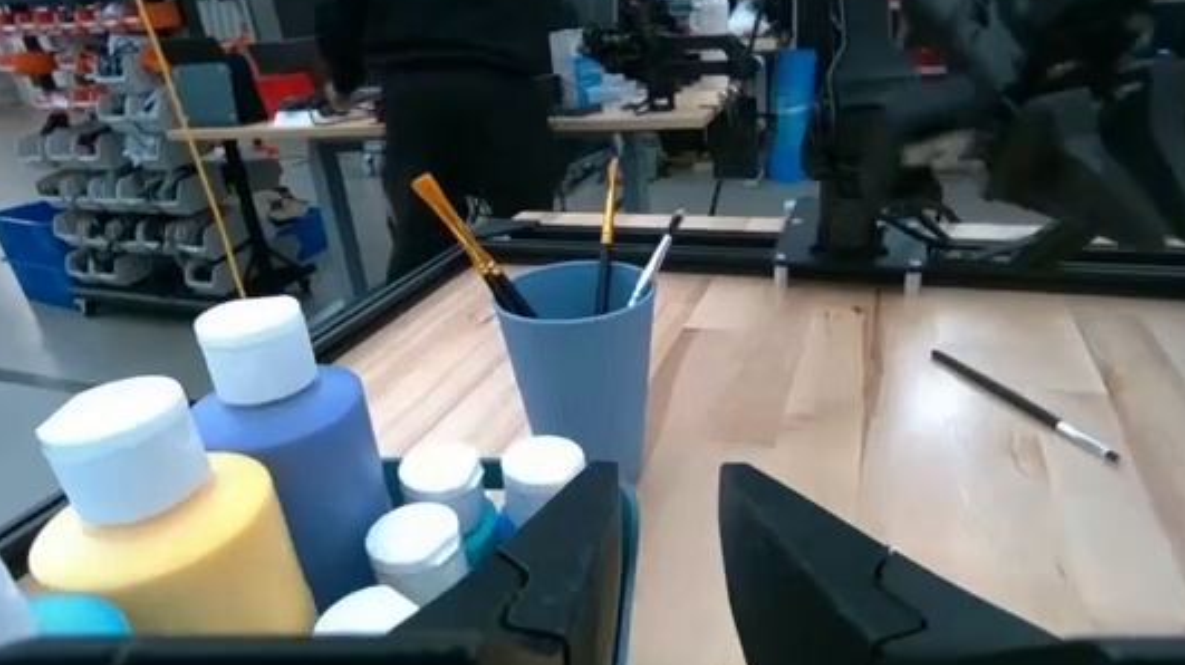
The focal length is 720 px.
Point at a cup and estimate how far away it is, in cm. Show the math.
Position in the image: (579, 349)
Opposite edges: (512, 365), (648, 375)
Span in the image = sqrt((648 - 512)^2 + (375 - 365)^2) = 136 px
Actual span ≈ 6.9 cm
Depth = focal length * actual span / span in the image = 720 * 6.9 / 136 = 36.5 cm
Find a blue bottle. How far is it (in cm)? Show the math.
Position in the image: (280, 413)
Opposite edges: (210, 311), (366, 532)
Span in the image = sqrt((366 - 210)^2 + (532 - 311)^2) = 271 px
Actual span ≈ 7.7 cm
Depth = focal length * actual span / span in the image = 720 * 7.7 / 271 = 20.5 cm
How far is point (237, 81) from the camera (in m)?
2.37
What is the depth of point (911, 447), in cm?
40.1
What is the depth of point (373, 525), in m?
0.21
